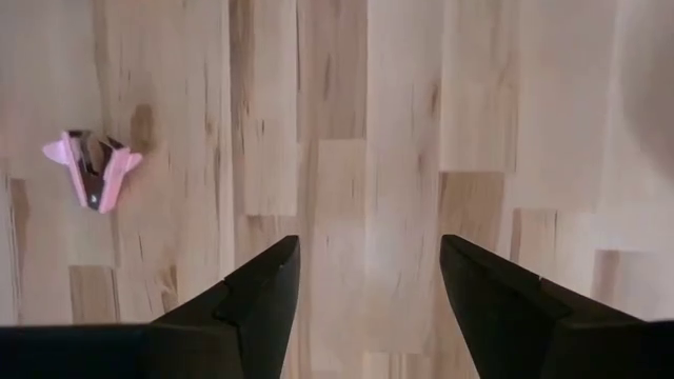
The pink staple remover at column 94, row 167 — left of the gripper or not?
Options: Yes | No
Yes
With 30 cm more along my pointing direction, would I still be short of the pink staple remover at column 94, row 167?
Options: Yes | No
No
